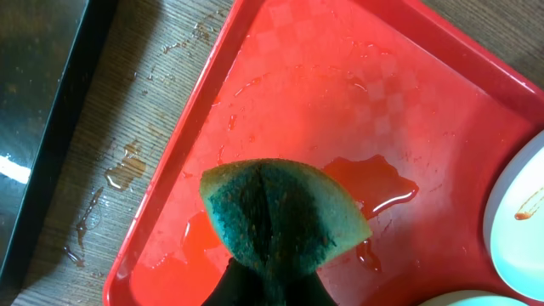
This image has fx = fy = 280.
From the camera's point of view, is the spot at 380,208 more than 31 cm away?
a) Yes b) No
b
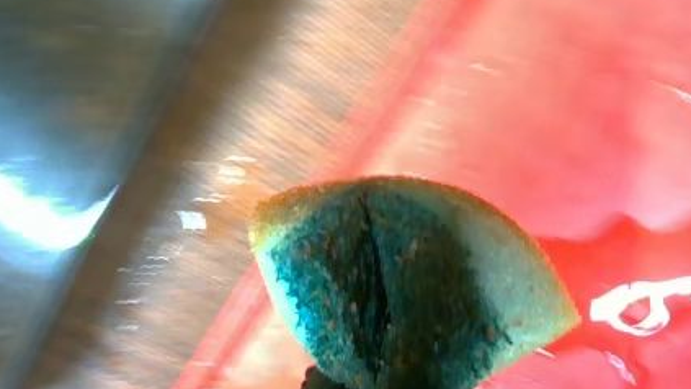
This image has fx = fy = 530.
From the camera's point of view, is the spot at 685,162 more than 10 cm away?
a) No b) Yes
b
